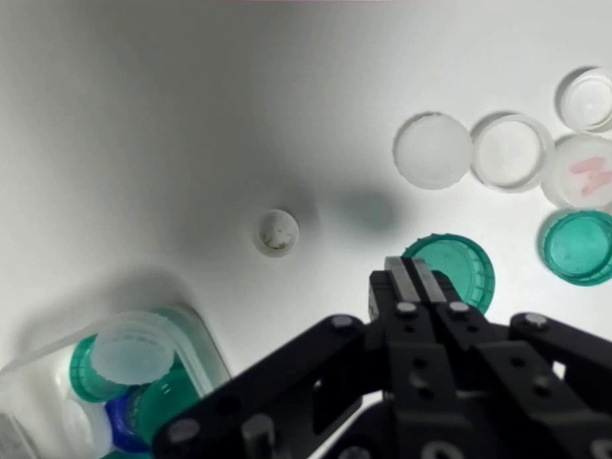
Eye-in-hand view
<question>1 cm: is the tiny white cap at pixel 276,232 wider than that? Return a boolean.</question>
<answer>True</answer>
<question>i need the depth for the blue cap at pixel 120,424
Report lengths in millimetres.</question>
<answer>Around 263 mm.</answer>
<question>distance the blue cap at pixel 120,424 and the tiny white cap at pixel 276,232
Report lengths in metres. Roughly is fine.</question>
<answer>My estimate is 0.14 m.</answer>
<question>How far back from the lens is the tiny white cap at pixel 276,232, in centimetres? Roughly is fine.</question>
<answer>26 cm from the camera.</answer>
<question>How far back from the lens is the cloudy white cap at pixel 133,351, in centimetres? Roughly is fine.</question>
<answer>Roughly 23 cm from the viewpoint.</answer>
